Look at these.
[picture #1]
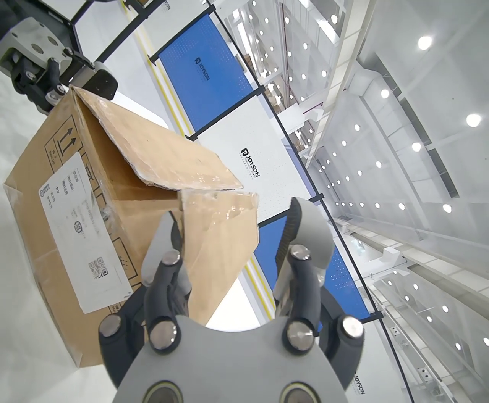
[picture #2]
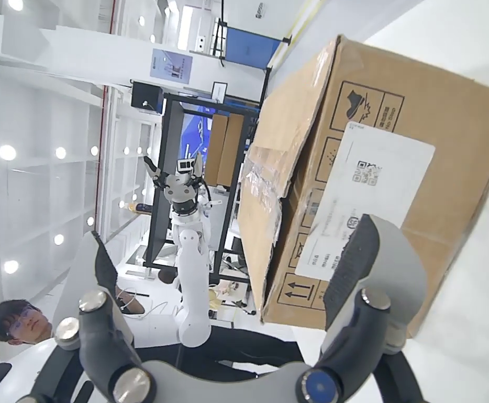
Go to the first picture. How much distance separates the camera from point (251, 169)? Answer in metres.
~2.34m
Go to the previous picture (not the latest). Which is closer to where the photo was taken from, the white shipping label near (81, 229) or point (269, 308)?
The white shipping label near (81, 229)
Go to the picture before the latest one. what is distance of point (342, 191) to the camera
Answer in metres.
~7.51m
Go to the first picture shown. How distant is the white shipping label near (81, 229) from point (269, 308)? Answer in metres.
~2.47m
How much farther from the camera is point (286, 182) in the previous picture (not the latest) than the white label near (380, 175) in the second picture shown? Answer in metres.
2.04m
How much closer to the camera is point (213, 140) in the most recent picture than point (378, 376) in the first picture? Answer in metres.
0.80m
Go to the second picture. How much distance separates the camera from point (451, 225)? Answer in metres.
~0.22m
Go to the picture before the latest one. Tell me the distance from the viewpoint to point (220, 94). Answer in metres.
~2.34m
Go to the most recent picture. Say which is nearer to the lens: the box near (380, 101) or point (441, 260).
The box near (380, 101)
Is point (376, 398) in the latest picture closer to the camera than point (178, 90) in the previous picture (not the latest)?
Yes
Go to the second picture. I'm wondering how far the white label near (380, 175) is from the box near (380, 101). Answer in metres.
~0.06m
